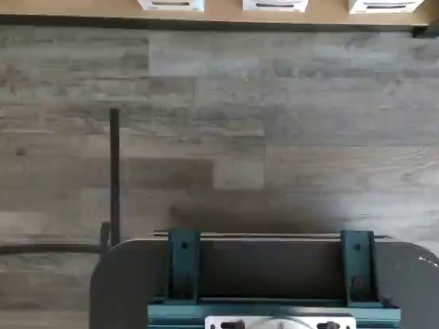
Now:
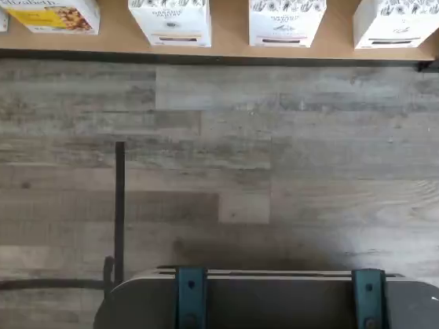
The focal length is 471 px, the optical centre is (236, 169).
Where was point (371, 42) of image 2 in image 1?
[365, 6]
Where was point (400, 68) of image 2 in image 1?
[395, 34]
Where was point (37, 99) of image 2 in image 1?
[30, 65]
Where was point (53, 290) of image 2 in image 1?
[51, 254]
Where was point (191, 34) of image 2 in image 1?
out of view
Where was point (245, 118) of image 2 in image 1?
[239, 84]
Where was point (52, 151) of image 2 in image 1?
[46, 118]
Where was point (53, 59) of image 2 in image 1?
[44, 24]
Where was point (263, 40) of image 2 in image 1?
[257, 4]
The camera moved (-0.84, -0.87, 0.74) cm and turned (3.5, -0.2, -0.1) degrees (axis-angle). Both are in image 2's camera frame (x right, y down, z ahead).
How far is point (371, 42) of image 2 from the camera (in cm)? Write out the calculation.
Same point in image 1: (365, 6)
Lens distortion: small
Without the rotation = (365, 6) rotated by (-3.5, 0.2, 0.1) degrees = (365, 38)
Parallax in x = 365 - 371 = -6 px, too small to triangulate
Depth ≈ 87.8 cm
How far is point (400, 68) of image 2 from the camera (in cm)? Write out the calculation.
Same point in image 1: (395, 34)
Lens distortion: small
Without the rotation = (395, 34) rotated by (-3.5, 0.2, 0.1) degrees = (395, 65)
Parallax in x = 395 - 400 = -5 px, too small to triangulate
Depth ≈ 99.4 cm
